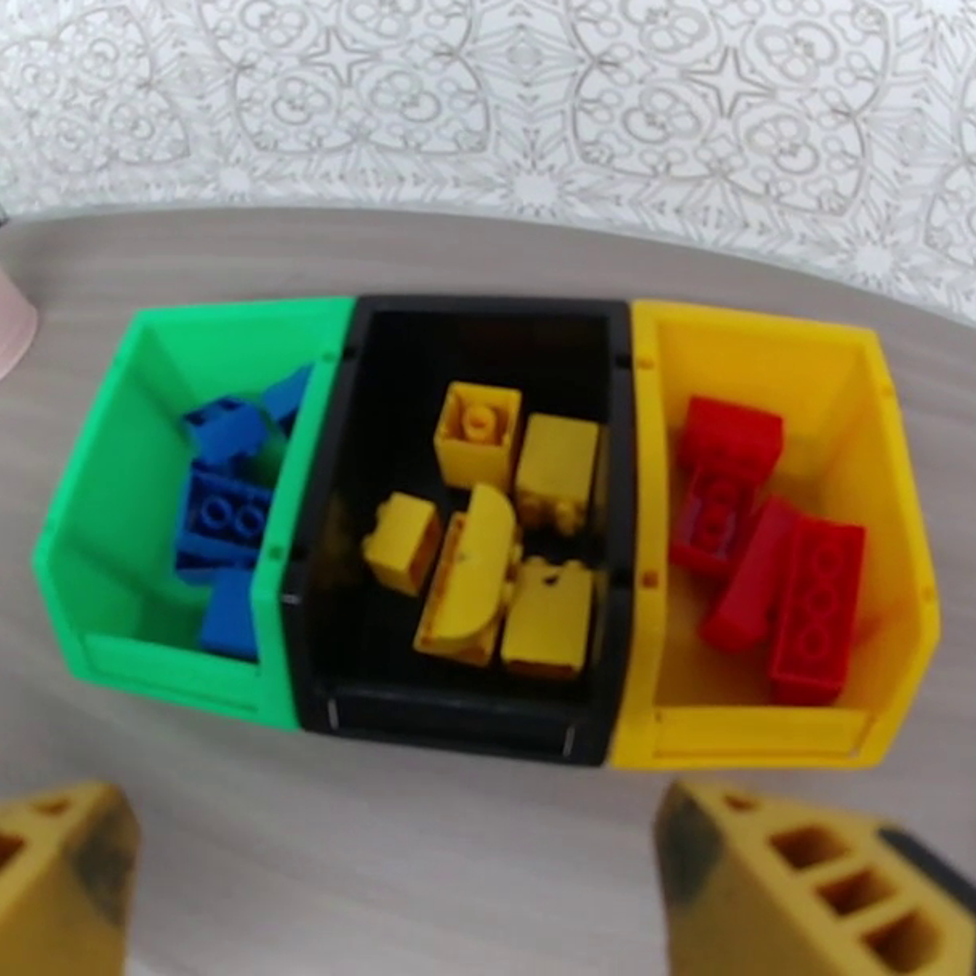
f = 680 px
The separation between the fingertips and the yellow bin at (755, 729) measures 17.5 cm.
To line the gripper up with the black bin at (471, 713), it needs to move 2.2 cm right.
The approach-axis offset between the TCP and the black bin at (471, 713) is 11.2 cm.
